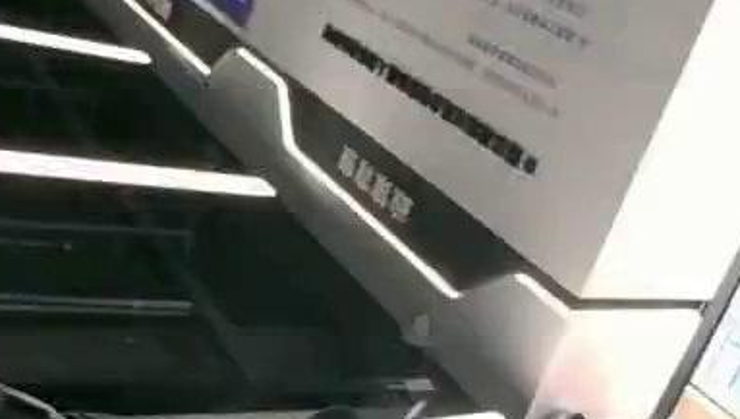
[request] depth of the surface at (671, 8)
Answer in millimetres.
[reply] about 2943 mm
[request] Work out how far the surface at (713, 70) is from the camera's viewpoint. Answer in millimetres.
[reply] about 2979 mm
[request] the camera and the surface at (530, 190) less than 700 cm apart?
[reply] yes
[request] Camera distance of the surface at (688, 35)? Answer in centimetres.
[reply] about 287.6 cm
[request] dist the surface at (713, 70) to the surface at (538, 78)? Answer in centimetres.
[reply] about 72.4 cm
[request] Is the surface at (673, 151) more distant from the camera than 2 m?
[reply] yes
